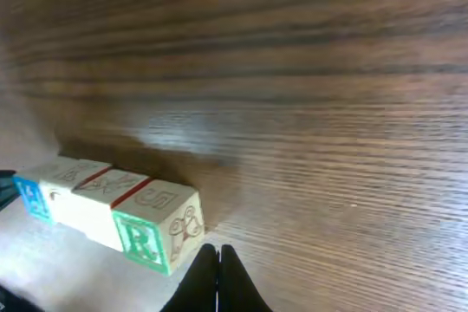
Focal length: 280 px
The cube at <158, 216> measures 4.3 centimeters across.
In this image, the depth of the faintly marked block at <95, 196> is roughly 13.6 centimeters.
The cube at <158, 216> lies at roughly 12.1 centimeters from the camera.
